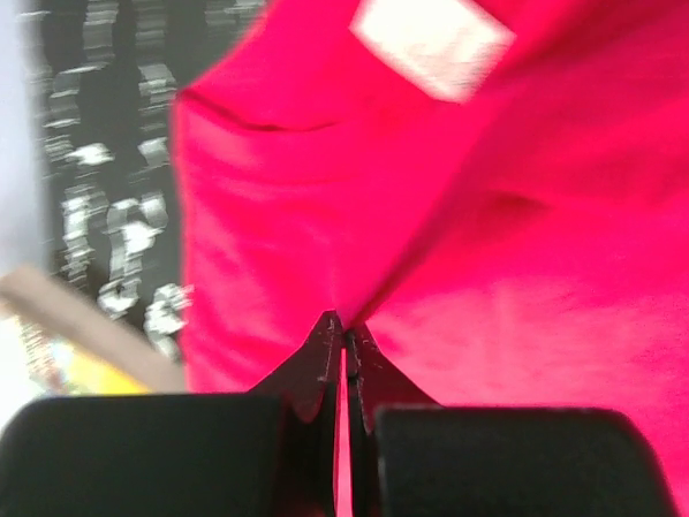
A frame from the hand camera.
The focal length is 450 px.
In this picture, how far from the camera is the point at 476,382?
0.187 metres.
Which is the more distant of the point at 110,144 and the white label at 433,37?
The point at 110,144 is the farther one.
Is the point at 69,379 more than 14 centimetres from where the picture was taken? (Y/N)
Y
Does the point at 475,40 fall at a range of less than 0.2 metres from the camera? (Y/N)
Y
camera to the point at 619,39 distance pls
Estimated at 0.112 metres.
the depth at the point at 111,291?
Close to 0.297 metres.
